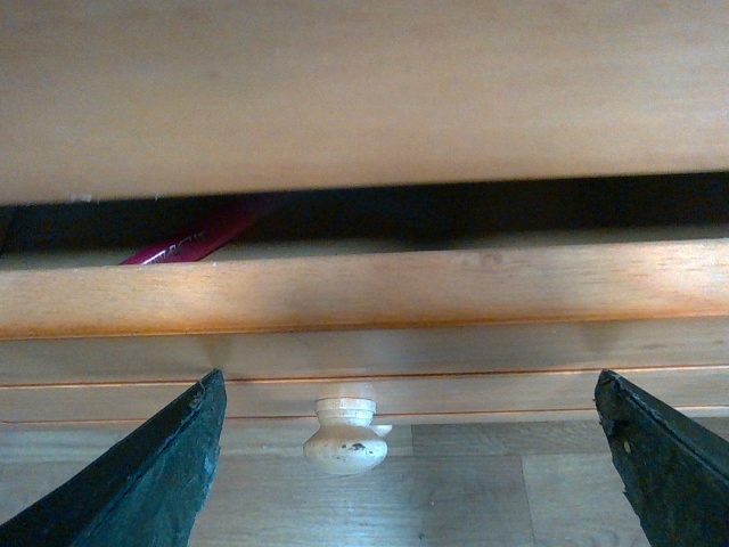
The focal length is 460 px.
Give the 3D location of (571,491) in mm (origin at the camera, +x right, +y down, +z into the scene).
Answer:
(188, 194, 410)

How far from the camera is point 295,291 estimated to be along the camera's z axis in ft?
0.243

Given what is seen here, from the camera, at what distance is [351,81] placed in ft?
0.189

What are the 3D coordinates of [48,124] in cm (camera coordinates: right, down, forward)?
(-4.5, -2.2, 6.4)

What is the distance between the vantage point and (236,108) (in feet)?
0.201

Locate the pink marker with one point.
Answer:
[195,242]

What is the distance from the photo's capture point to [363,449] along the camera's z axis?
112mm

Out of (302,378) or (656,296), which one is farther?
(302,378)

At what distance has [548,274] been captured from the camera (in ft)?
0.234

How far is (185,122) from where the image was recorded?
0.207 feet

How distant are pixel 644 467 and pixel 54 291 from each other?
0.110 meters

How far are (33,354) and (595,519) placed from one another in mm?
458

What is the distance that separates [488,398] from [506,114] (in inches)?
3.31

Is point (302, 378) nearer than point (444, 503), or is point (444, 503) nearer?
point (302, 378)

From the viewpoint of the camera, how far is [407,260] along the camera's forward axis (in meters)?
0.069

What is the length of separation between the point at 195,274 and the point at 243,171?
1.9cm

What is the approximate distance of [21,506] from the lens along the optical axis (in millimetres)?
444

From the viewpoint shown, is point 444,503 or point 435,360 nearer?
point 435,360
